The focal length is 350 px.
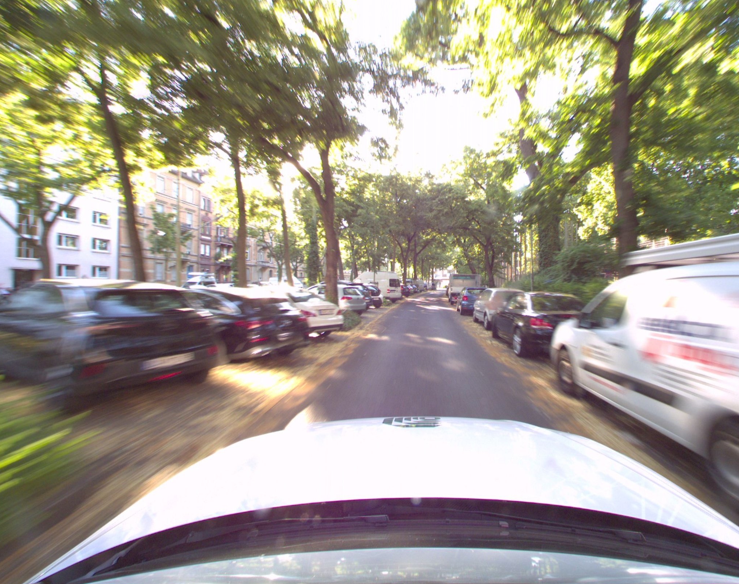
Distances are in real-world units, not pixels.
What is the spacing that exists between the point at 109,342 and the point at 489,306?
33.3ft

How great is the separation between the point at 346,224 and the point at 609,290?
34.2 meters

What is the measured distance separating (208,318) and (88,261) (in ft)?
137

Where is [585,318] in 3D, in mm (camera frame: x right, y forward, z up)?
(2855, 4378, -346)

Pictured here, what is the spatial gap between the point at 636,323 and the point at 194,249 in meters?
57.4

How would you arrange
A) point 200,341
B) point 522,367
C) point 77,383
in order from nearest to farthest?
point 77,383 < point 200,341 < point 522,367

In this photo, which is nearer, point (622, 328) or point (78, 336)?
point (622, 328)

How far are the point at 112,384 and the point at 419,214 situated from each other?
29203 millimetres

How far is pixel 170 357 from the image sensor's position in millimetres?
4887

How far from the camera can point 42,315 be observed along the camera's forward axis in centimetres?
496

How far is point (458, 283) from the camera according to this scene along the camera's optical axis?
88.4ft

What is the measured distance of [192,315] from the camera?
17.2ft

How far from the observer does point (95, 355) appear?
435 centimetres

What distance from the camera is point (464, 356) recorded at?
7.37 meters

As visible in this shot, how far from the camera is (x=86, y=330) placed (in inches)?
170

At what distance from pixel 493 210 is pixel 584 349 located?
29188mm

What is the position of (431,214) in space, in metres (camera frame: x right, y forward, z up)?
(5.60, 30.47, 6.76)

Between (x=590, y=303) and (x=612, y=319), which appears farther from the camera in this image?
(x=590, y=303)

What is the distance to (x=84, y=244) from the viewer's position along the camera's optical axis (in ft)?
125

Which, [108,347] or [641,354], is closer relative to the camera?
[641,354]

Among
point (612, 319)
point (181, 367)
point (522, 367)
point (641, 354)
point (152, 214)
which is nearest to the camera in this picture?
point (641, 354)

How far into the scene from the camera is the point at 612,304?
12.5ft

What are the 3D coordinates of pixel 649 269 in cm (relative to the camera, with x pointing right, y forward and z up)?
(316, 364, 25)
